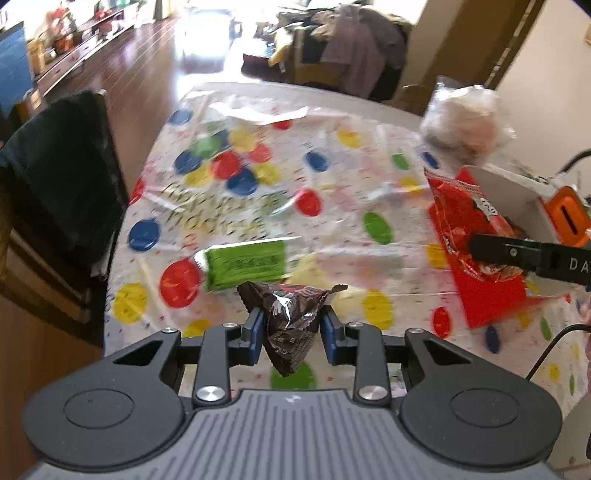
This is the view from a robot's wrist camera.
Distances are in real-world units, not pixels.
The Euclidean distance from the spot at pixel [123, 58] to the spot at pixel [416, 372] measures 3.52 m.
The spot at pixel [416, 372] sits 0.07 m from the camera.
Measured point to point, the spot at pixel [417, 71] and the spot at pixel [285, 57] are 1.10 m apart.
The distance separating the spot at pixel [389, 86] and the spot at pixel [227, 133] is roughly 1.88 m.
The range from the camera to the spot at pixel [285, 57] is 1.70 m.
When the spot at pixel [432, 118] and the spot at pixel [123, 58] are compared by camera distance, the farther is the spot at pixel [123, 58].
In this photo, of the spot at pixel [389, 86] and the spot at pixel [227, 133], the one closer to the camera is the spot at pixel [227, 133].
The camera sees the spot at pixel [417, 71] at a depth of 1.81 m.
